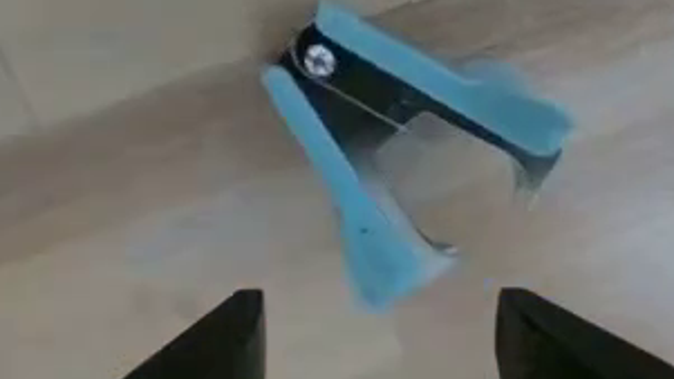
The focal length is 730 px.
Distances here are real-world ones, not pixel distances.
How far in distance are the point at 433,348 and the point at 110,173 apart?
9.8cm

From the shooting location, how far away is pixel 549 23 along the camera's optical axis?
149 mm

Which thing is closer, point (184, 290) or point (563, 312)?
point (563, 312)

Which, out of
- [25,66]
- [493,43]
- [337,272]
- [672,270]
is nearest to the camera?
[25,66]

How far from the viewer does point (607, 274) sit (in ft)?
0.640

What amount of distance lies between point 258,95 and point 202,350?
69 mm

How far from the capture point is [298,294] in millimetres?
172

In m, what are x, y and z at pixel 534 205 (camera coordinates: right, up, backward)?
(0.047, -0.004, -0.175)

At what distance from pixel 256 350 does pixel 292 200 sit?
6.8 centimetres

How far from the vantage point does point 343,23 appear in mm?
126

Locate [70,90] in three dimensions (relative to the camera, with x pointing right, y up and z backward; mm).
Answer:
(-49, 18, -131)

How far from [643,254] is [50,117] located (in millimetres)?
151

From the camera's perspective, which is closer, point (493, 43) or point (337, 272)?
point (493, 43)

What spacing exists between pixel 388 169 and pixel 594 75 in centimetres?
4.9

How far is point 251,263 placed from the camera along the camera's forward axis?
6.43 inches

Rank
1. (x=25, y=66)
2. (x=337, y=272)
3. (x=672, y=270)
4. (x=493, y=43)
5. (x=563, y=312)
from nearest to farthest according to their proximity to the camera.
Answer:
(x=563, y=312) → (x=25, y=66) → (x=493, y=43) → (x=337, y=272) → (x=672, y=270)

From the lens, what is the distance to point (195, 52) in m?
0.133

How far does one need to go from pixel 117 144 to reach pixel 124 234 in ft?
0.071

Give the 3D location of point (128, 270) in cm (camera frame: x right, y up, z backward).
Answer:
(-4.5, -1.8, -15.6)

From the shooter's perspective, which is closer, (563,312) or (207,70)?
(563,312)

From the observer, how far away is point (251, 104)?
0.142 m

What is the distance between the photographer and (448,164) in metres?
0.162

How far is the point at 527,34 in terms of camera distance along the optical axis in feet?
0.489
